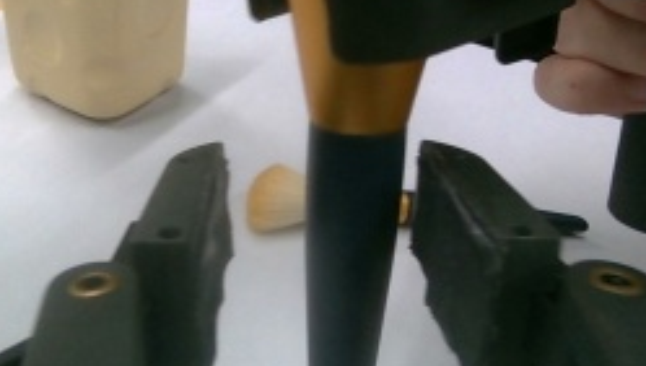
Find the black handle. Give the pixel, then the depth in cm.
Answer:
(354, 284), 9.0 cm

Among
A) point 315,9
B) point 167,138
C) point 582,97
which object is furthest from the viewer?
point 167,138

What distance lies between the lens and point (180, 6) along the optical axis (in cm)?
30.8

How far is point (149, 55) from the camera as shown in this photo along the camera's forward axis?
30.0 centimetres

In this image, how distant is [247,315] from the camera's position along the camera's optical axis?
224 millimetres

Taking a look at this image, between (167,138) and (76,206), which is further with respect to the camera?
(167,138)

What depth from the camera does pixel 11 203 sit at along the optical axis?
24.4cm

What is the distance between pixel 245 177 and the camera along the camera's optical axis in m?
0.29

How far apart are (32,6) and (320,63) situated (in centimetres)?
24.0

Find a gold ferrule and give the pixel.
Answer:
(364, 94)

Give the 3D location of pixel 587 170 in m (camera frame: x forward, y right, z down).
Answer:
(0.366, 0.163, -0.009)

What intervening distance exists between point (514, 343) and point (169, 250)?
0.05 meters

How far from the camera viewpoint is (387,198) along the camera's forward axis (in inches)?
3.54

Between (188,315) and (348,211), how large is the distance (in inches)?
1.46

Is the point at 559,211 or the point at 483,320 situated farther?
the point at 559,211

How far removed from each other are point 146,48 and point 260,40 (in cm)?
14.9

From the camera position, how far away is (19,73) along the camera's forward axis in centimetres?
30.1

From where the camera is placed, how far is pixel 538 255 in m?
0.07

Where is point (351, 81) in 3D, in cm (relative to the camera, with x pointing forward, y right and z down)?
(8.8, 0.4, -1.6)
